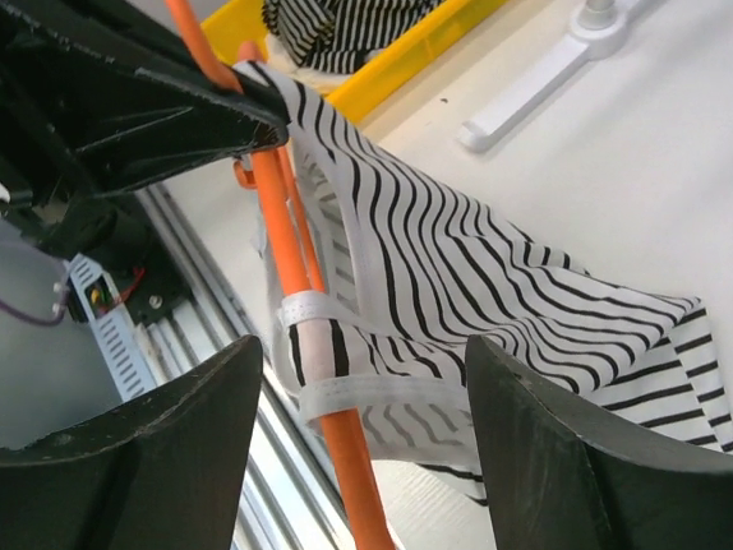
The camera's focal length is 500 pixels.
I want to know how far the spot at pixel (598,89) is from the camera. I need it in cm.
49.3 centimeters
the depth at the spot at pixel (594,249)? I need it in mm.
432 millimeters
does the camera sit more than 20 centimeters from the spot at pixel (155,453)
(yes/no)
no
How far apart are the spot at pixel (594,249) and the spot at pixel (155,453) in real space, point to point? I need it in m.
0.428 meters
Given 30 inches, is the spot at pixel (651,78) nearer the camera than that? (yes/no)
yes
